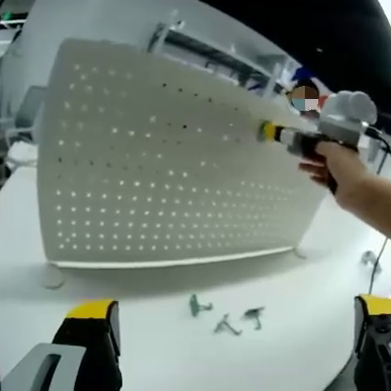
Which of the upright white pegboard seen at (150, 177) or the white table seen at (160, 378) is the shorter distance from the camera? The white table.
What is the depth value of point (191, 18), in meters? It's 2.108 m away.
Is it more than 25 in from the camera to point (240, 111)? no
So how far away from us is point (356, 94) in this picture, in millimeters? It's roughly 189 mm from the lens.
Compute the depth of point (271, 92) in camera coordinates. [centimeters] Somewhere near 242.5 cm.
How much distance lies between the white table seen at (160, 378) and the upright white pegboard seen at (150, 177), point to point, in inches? Around 12.0 in, point to point.
